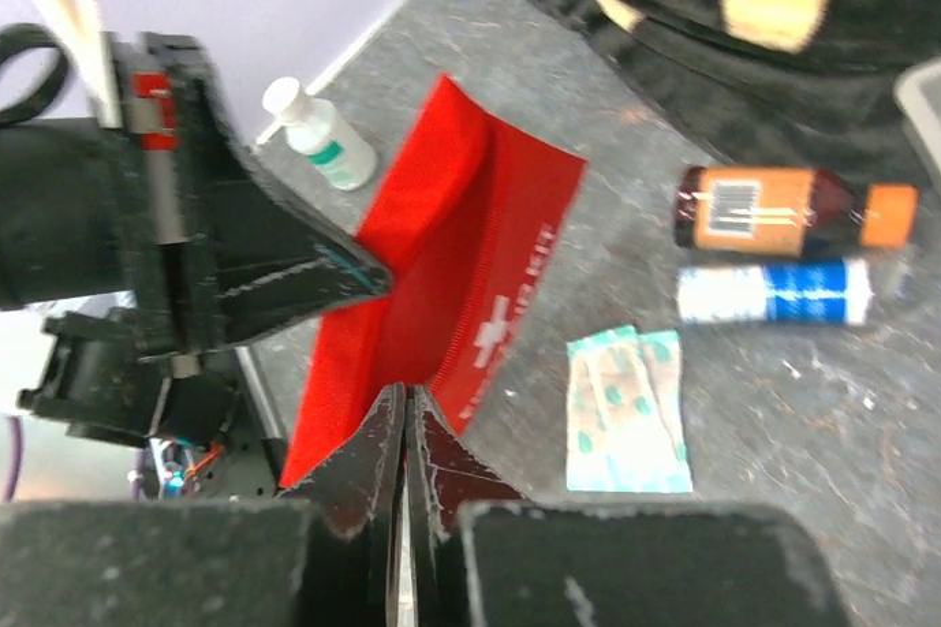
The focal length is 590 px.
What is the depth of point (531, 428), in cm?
35.4
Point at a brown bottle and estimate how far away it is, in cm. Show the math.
Pixel: (790, 212)
Edge pixels: (793, 255), (797, 169)
Span in the image = √((797 − 793)² + (255 − 169)²) = 86 px
Physical span ≈ 4.1 cm
Distance from the camera = focal length × physical span ÷ span in the image = 590 × 4.1 ÷ 86 = 28.1 cm
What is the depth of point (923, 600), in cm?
24.4
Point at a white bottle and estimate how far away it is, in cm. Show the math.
Pixel: (322, 137)
Edge pixels: (271, 85), (366, 181)
Span in the image = √((366 − 271)² + (181 − 85)²) = 135 px
Physical span ≈ 10.4 cm
Distance from the camera = focal length × physical span ÷ span in the image = 590 × 10.4 ÷ 135 = 45.5 cm
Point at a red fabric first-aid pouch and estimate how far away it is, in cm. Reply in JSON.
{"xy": [463, 219], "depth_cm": 25.2}
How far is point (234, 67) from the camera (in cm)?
59.9
